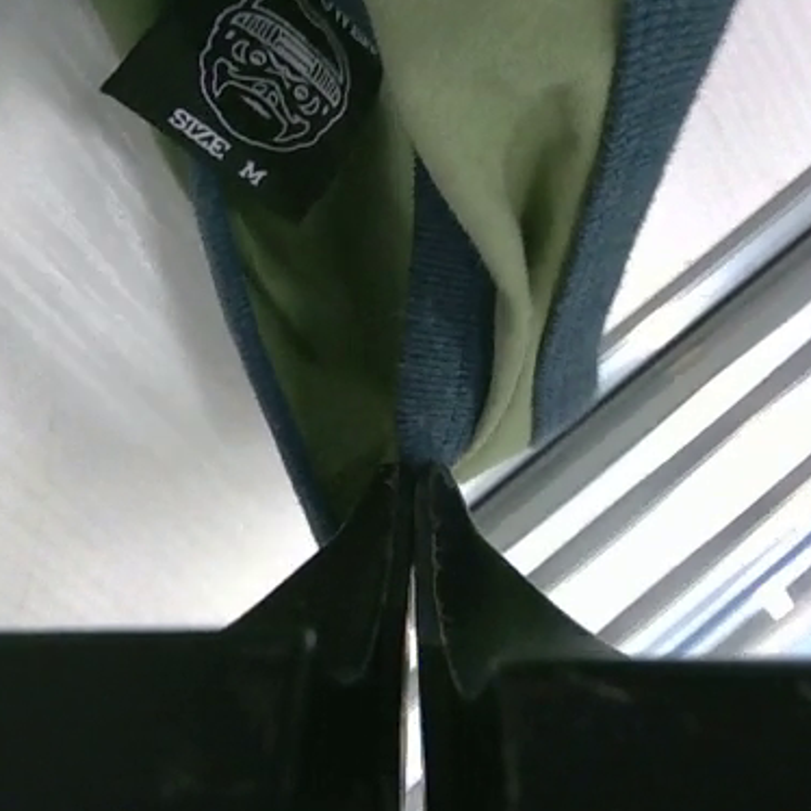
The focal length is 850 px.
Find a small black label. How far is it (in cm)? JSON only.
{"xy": [254, 72], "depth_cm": 13.6}
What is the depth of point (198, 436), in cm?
18.0
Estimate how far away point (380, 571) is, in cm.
9.5
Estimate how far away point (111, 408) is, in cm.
17.2
